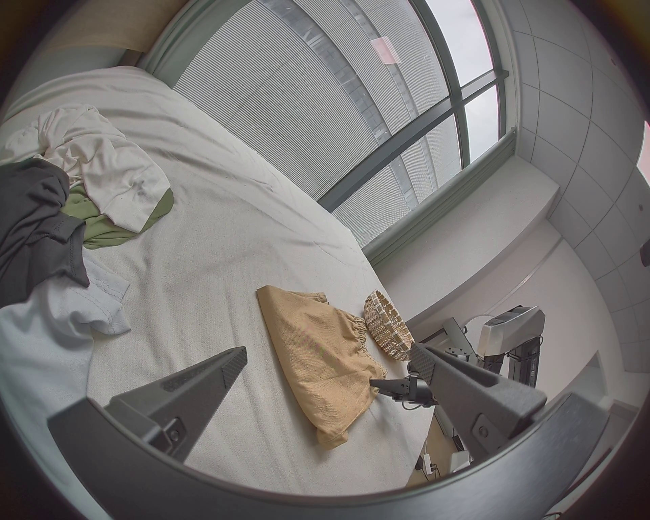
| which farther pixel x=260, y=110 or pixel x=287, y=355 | Pixel x=260, y=110. |
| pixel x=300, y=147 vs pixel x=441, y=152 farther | Pixel x=441, y=152. |
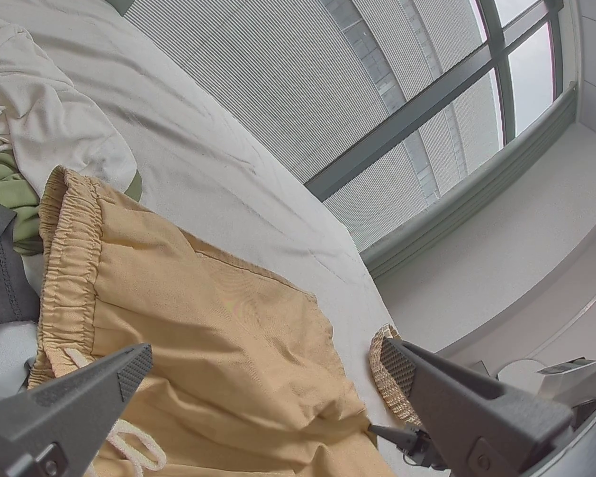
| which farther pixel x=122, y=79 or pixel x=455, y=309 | Pixel x=455, y=309. |
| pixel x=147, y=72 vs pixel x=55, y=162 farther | Pixel x=147, y=72. |
